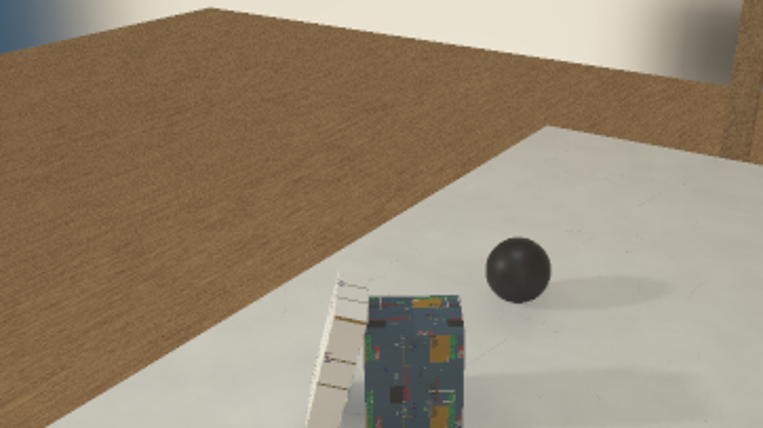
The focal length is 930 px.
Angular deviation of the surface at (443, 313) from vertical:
90 degrees
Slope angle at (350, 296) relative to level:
15 degrees
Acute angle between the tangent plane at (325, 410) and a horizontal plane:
90 degrees
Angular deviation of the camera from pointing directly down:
67 degrees
